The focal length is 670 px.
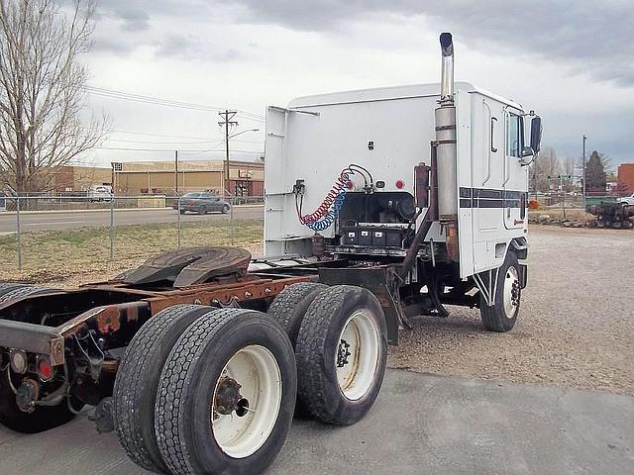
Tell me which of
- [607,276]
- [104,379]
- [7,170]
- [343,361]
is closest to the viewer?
[104,379]

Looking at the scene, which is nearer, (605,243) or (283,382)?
(283,382)

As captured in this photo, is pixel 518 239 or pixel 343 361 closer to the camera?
pixel 343 361

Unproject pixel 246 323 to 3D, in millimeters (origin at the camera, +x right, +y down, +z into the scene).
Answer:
(-429, 519, 4059)

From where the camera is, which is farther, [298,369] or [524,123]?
[524,123]

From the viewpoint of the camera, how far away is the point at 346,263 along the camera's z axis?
804 centimetres

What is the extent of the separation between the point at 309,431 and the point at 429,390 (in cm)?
156

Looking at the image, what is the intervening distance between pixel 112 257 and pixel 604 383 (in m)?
12.7

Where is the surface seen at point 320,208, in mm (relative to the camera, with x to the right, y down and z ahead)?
(42, -357, 8180)

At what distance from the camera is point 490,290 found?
8.35 m

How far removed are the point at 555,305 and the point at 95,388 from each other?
849 centimetres

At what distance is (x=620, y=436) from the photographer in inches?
196

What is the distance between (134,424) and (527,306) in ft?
27.9

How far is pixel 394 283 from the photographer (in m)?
7.02

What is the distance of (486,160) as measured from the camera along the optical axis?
776cm

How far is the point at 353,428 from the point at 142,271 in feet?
7.04

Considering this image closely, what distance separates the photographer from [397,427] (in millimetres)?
5188

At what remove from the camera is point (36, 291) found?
4953 mm

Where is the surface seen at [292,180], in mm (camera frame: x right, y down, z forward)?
(-304, -713, 8383)

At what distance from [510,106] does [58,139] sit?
3366 centimetres

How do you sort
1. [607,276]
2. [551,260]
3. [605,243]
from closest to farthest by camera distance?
[607,276] < [551,260] < [605,243]

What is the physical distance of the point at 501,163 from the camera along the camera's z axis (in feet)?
27.1

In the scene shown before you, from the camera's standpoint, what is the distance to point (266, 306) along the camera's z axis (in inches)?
225
